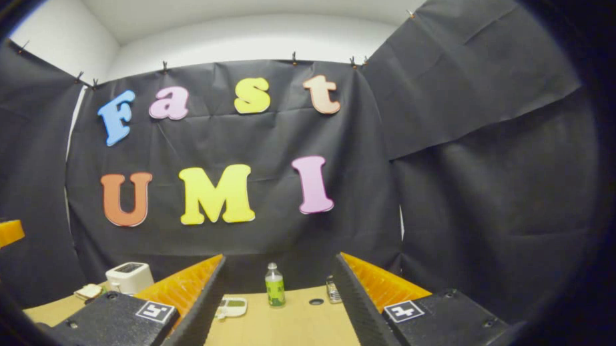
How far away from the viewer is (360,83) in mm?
1251

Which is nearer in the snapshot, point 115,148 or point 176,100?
point 115,148

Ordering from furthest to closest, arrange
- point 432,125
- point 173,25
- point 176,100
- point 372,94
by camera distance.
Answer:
point 173,25, point 372,94, point 176,100, point 432,125

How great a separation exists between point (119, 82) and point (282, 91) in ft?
3.660

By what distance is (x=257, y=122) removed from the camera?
3.583ft

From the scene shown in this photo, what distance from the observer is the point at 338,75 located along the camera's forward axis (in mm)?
1265

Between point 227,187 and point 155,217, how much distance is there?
41.1 cm

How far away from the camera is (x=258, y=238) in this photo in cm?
92.8

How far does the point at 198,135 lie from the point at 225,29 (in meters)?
1.754

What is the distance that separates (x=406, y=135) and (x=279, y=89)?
76.0 centimetres

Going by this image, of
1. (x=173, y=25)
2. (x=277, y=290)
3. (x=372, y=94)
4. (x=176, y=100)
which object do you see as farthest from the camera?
(x=173, y=25)

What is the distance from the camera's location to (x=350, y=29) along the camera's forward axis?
6.262 feet

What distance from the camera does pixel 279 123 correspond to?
1.112 meters

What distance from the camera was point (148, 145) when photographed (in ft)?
2.963

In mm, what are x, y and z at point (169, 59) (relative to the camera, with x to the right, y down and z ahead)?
(-1246, -1237, 1442)

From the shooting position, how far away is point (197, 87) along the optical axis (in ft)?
3.519

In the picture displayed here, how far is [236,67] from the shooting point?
45.90 inches

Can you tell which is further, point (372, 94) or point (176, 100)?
point (372, 94)

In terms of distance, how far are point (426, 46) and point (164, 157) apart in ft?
4.691

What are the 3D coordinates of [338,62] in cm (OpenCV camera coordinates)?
(25.6, -92.7, 139.9)

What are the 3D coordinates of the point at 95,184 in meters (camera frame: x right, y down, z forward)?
(-1.095, 0.065, 0.701)

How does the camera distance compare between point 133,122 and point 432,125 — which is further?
point 133,122

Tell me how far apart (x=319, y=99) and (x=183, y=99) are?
798mm
